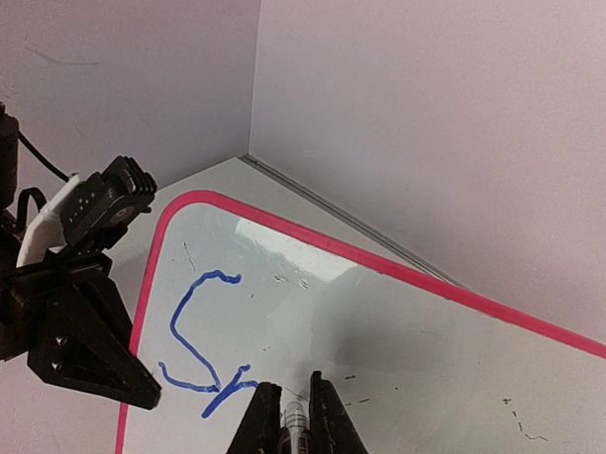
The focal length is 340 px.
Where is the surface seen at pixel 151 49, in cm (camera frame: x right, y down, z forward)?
(-23.7, -28.1, 45.3)

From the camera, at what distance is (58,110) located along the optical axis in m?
0.384

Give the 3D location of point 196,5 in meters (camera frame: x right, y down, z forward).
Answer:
(-0.173, -0.367, 0.463)

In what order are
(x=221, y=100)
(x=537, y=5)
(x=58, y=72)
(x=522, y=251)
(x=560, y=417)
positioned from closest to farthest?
(x=560, y=417) < (x=537, y=5) < (x=58, y=72) < (x=522, y=251) < (x=221, y=100)

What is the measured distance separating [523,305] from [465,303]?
455mm

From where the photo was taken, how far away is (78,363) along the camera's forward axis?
0.161 meters

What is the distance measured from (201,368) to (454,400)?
0.399 ft

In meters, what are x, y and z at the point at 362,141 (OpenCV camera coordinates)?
(0.101, -0.143, 0.556)

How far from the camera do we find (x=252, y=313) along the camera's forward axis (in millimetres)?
149

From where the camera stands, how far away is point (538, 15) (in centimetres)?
28.5

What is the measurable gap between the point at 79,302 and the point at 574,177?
520mm

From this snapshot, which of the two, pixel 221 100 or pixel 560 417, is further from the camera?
pixel 221 100

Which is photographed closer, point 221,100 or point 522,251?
point 522,251

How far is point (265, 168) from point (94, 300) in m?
0.584

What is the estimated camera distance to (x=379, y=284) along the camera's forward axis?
136mm

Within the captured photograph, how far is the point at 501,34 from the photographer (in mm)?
330

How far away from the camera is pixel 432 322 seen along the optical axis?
0.131 meters

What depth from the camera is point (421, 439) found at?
0.433ft

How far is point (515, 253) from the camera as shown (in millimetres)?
447

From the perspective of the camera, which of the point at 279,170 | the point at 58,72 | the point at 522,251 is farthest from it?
the point at 279,170

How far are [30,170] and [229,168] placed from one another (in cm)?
38.8

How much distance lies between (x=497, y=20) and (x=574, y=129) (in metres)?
0.165

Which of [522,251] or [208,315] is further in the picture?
[522,251]
